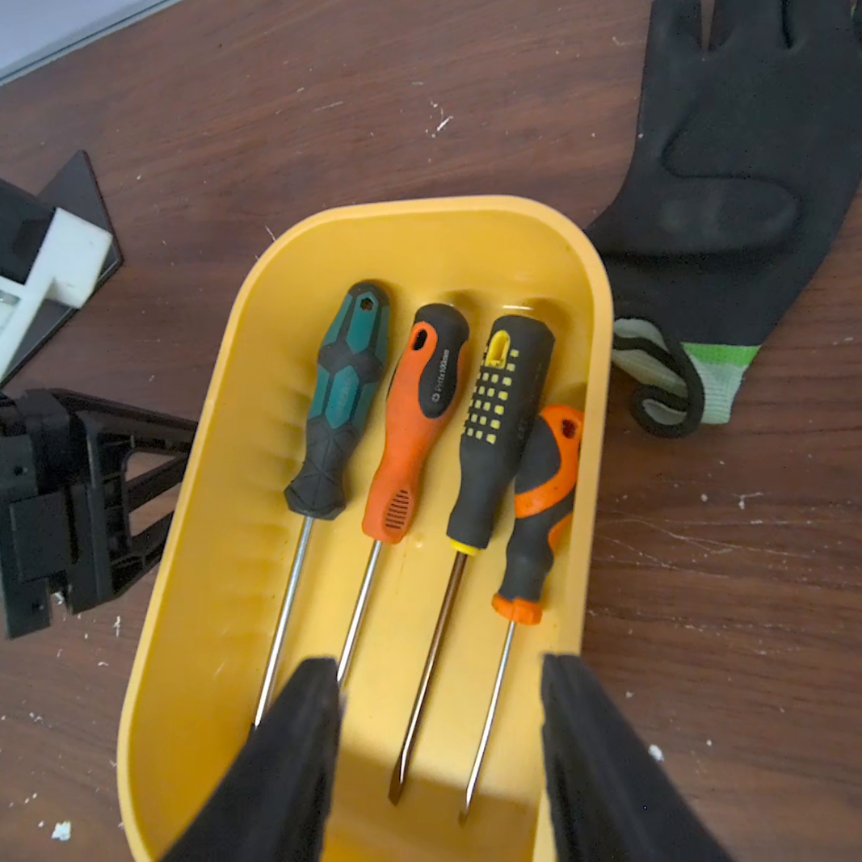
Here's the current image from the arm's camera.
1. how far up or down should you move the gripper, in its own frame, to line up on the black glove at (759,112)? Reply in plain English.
It's 8 cm up in the gripper's frame.
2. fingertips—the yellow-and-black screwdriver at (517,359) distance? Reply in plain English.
About 15 cm.
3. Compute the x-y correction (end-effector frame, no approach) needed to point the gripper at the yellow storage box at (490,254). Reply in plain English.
Approximately 3 cm right and 3 cm up.
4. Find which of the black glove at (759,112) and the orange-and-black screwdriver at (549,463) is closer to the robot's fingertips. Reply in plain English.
The nearer one: the orange-and-black screwdriver.
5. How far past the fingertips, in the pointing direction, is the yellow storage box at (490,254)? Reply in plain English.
It's 16 cm.
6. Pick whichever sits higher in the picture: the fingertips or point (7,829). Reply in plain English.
The fingertips are higher in the picture.
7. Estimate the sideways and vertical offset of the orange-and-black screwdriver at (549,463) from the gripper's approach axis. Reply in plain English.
Shift 5 cm right and 3 cm down.
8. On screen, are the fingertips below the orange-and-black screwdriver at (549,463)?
Yes.
